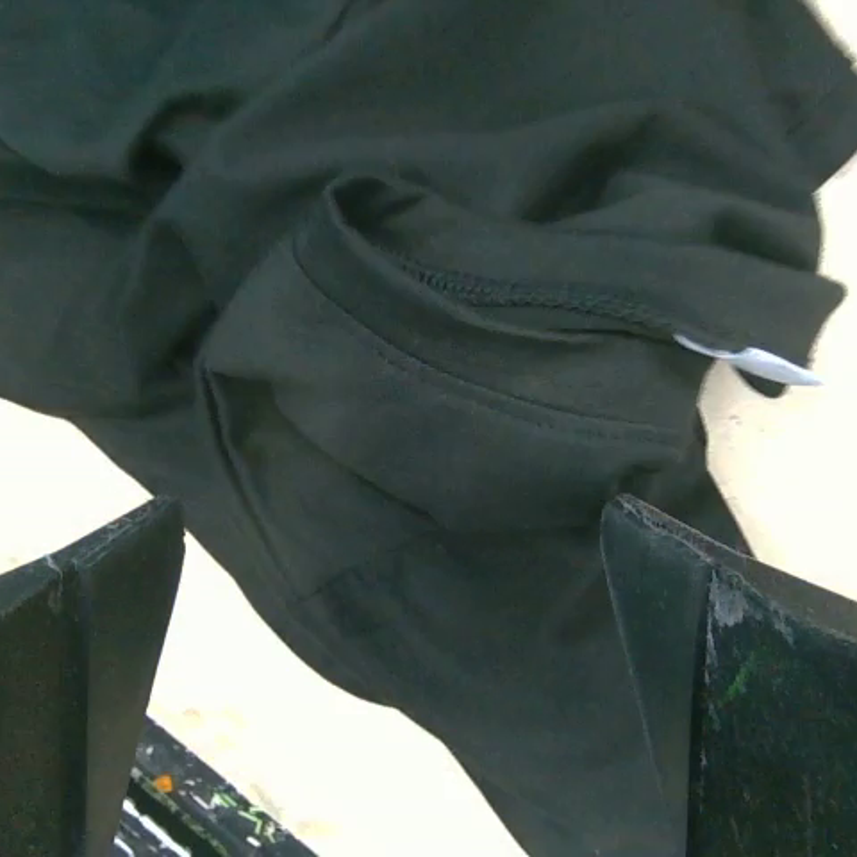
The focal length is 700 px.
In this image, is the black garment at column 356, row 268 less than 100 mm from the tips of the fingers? yes
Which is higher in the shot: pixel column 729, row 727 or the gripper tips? the gripper tips
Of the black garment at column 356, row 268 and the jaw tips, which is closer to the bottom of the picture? the jaw tips
